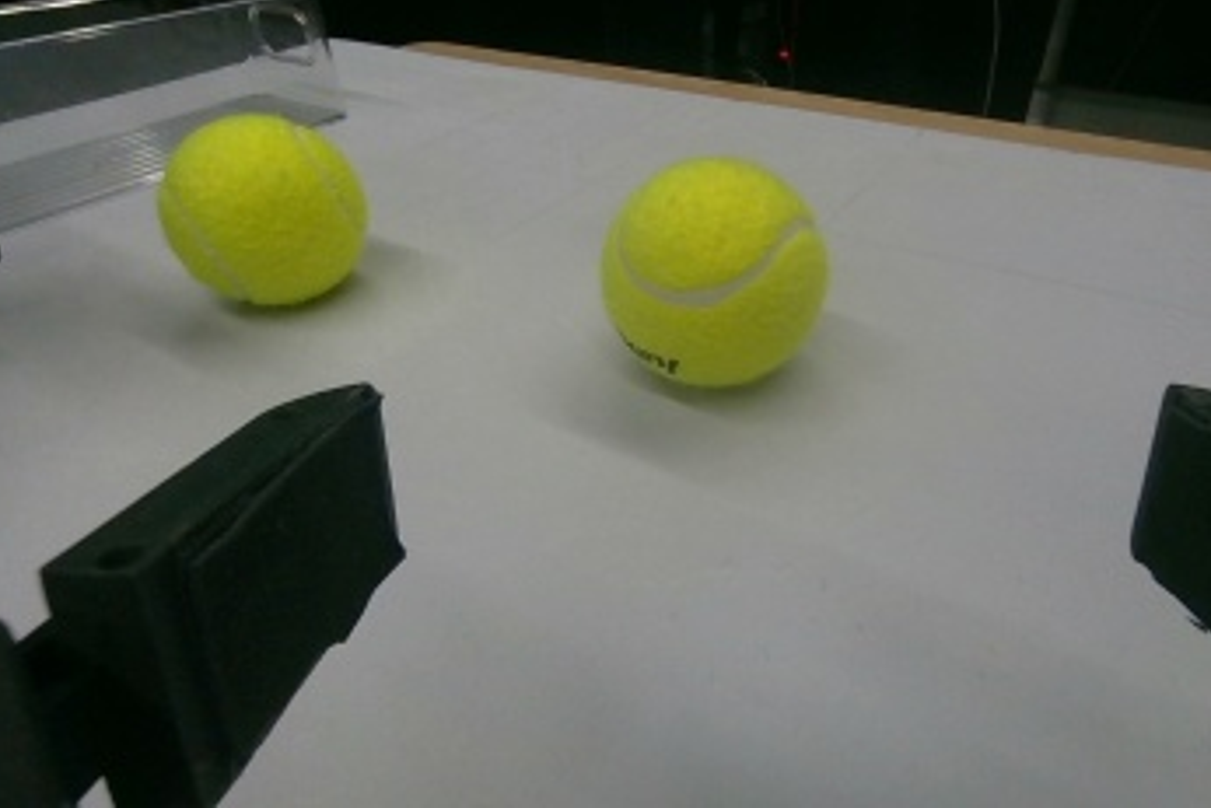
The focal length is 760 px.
the ball seen at x=712, y=253 physical width (cm) = 6.2
